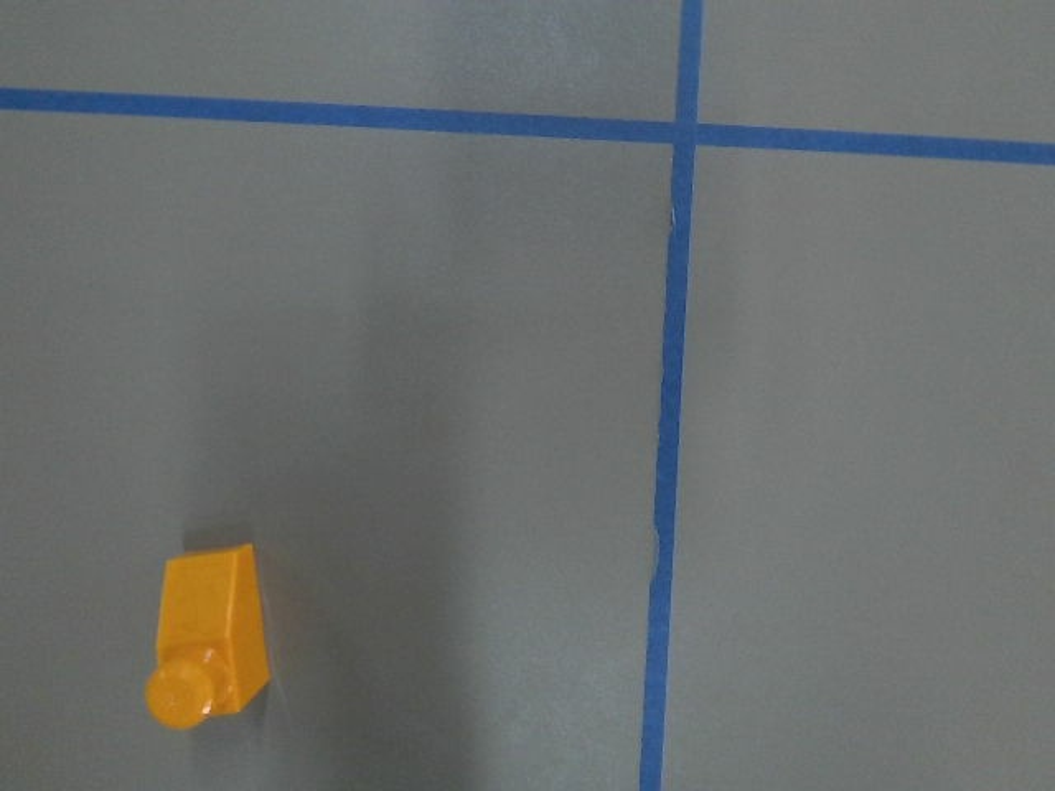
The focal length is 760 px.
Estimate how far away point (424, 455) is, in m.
0.350
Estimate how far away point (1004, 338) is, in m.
0.355
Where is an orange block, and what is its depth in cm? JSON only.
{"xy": [210, 671], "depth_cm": 30.3}
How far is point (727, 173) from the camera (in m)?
0.354
